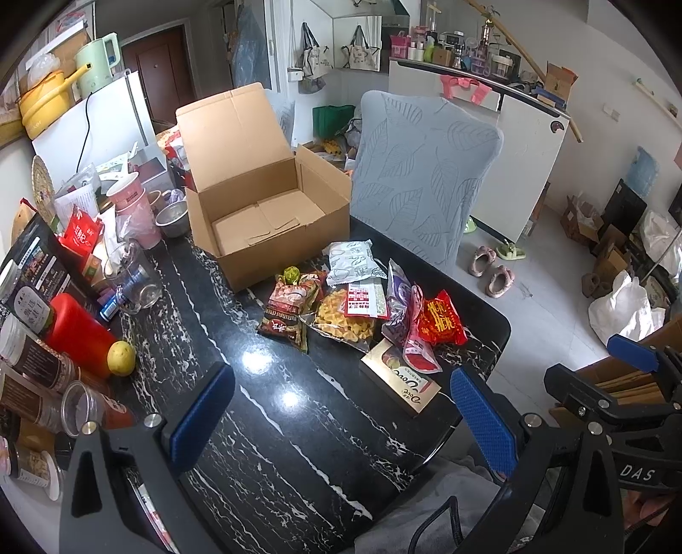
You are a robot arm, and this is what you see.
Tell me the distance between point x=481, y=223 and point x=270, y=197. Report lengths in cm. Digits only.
151.7
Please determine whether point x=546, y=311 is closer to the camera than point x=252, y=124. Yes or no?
No.
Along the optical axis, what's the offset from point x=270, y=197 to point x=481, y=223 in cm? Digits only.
99.0
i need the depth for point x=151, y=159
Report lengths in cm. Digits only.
48.7
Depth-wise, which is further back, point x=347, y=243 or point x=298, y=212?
point x=298, y=212
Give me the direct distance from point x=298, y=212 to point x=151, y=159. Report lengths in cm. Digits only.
43.9
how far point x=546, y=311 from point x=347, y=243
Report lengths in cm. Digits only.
143.7
